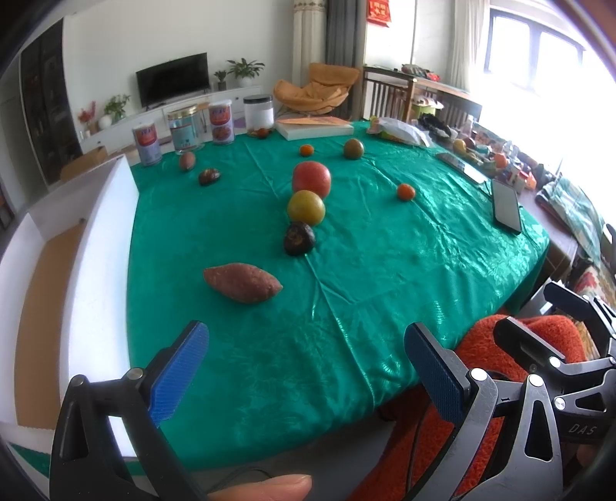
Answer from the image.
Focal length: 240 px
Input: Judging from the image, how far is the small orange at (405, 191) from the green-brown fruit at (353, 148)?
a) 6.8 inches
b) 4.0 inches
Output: a
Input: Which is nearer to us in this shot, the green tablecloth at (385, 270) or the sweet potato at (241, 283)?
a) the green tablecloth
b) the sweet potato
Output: b
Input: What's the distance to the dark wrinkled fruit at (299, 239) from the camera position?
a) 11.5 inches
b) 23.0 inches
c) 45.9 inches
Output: a
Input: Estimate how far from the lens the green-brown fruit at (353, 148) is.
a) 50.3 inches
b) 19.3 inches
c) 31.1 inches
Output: b
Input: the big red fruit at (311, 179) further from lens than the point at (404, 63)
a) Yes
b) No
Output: b
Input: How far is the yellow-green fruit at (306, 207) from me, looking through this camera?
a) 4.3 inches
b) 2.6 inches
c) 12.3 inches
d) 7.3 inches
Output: c
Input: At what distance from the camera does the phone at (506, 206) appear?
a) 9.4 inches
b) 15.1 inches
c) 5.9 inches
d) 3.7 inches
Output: b
